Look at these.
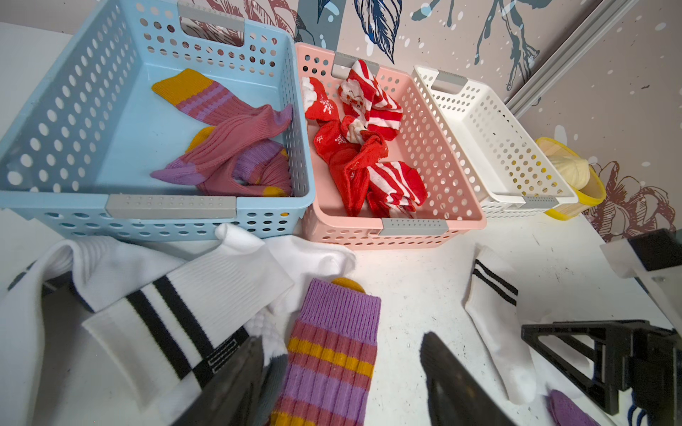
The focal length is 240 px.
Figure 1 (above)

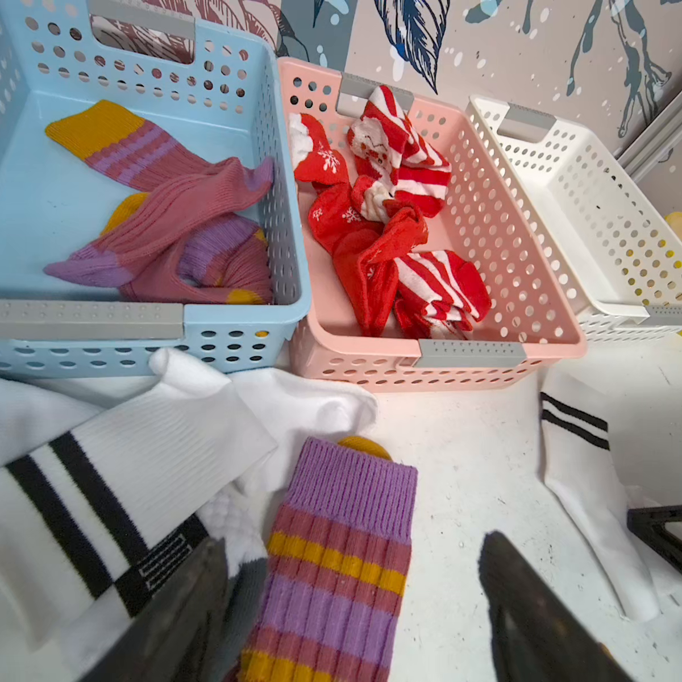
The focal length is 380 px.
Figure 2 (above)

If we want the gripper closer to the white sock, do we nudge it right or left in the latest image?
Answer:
left
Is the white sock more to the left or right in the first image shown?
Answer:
right
